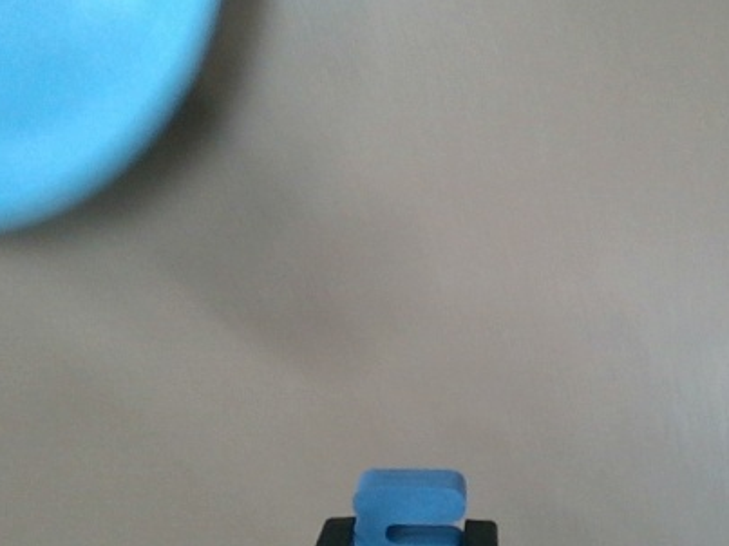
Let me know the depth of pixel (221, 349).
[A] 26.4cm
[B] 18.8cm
[A] 26.4cm

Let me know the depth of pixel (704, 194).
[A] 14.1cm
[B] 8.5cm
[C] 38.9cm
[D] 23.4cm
[D] 23.4cm

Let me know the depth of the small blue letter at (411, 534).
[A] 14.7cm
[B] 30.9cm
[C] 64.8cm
[A] 14.7cm

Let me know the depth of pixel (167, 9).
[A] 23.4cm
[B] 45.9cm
[A] 23.4cm

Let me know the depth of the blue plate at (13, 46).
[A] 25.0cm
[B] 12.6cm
[A] 25.0cm

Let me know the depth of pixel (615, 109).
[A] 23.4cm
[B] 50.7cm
[A] 23.4cm

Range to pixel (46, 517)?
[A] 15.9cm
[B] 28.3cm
[B] 28.3cm

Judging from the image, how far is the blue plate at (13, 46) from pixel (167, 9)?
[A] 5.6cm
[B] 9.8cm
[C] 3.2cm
[A] 5.6cm

